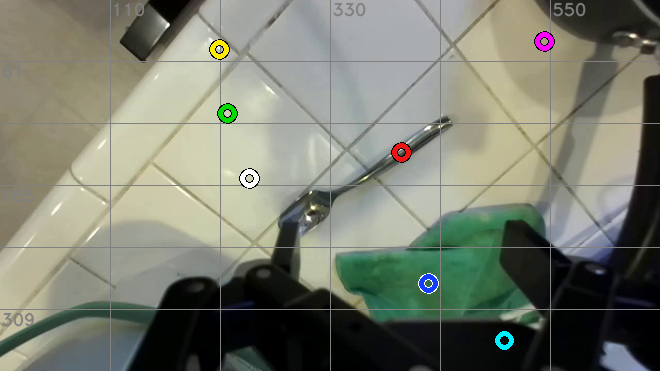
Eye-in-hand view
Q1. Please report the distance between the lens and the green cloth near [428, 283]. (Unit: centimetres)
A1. Roughly 34.5 cm

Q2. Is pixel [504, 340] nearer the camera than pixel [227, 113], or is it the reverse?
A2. Pixel [504, 340]

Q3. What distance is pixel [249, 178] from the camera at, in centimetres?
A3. Roughly 31.0 cm

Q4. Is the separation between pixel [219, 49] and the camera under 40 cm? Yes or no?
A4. Yes

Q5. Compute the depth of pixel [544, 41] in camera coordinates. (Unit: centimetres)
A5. Roughly 29.2 cm

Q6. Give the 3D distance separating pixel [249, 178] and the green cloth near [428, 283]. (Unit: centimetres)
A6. Roughly 18.5 cm

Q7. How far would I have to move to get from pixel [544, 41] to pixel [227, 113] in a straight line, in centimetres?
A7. Roughly 25.1 cm

